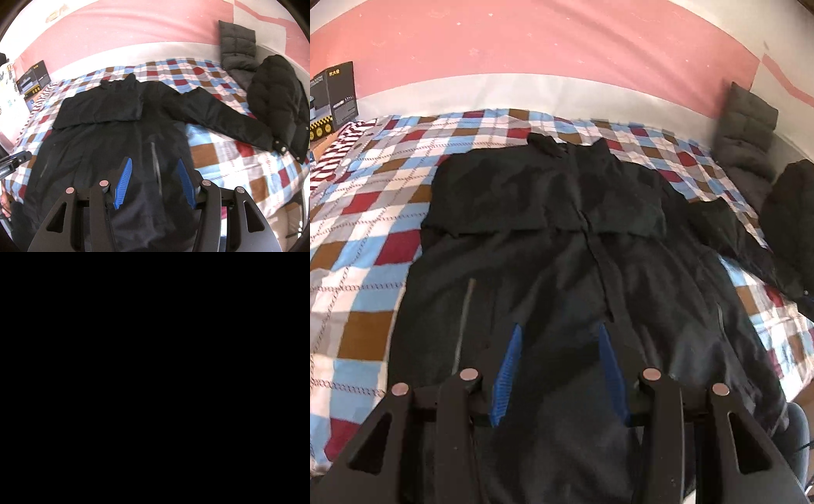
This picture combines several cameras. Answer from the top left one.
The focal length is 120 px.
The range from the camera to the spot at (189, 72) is 679mm.
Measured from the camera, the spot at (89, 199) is 61mm away.
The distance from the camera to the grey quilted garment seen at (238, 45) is 563mm.
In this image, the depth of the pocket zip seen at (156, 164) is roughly 261mm.
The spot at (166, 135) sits 317mm from the camera.
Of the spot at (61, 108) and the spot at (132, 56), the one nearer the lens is the spot at (61, 108).
